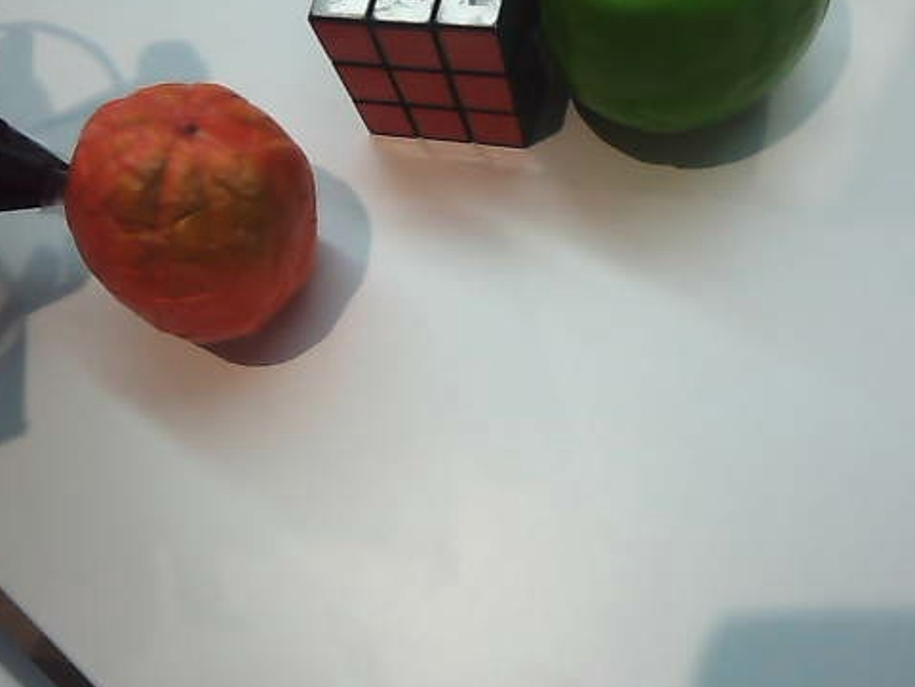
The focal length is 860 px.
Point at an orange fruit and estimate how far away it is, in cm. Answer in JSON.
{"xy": [193, 206], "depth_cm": 23.2}
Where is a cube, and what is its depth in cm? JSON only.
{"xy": [436, 63], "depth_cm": 25.1}
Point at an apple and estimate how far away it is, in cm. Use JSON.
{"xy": [683, 42], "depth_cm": 21.4}
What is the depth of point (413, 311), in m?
0.281
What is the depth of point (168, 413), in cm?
29.6
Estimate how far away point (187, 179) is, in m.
0.230
